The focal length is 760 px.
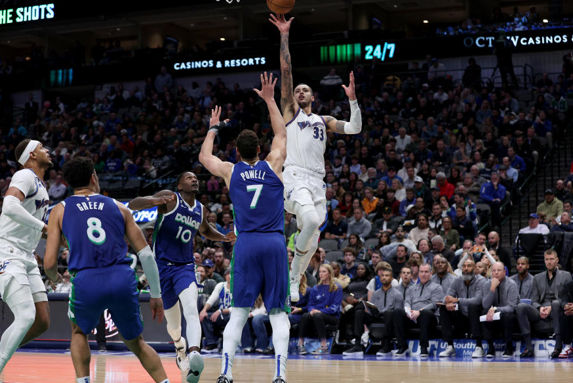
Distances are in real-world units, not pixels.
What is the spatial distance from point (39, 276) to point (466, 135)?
14315 mm

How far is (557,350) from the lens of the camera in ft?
38.6

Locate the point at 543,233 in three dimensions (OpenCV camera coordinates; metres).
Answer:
(5.04, 0.82, 15.01)

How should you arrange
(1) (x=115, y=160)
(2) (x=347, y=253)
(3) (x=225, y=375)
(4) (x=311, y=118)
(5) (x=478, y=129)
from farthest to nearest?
(1) (x=115, y=160)
(5) (x=478, y=129)
(2) (x=347, y=253)
(4) (x=311, y=118)
(3) (x=225, y=375)

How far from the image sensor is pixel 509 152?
18082 millimetres

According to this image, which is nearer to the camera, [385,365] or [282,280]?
[282,280]

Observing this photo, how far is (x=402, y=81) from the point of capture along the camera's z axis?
2613 cm

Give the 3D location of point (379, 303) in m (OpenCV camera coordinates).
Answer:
(1.62, 1.96, 13.38)

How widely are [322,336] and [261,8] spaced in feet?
67.7

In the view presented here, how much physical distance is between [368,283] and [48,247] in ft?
29.0

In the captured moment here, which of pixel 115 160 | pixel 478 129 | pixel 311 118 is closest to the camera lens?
pixel 311 118

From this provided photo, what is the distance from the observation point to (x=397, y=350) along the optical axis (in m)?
12.8

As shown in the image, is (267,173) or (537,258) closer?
(267,173)

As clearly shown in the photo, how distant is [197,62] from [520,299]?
19.1 metres

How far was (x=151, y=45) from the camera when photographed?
114 ft

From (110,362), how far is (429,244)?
246 inches

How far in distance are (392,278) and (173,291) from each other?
5.46 meters

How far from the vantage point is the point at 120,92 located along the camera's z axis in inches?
1161

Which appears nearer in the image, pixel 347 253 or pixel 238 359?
pixel 238 359

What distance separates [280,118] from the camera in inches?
275

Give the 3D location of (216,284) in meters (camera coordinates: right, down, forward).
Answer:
(-1.35, 1.79, 14.80)

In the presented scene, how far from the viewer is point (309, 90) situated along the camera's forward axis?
29.1ft

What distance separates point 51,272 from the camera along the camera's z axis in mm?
6182
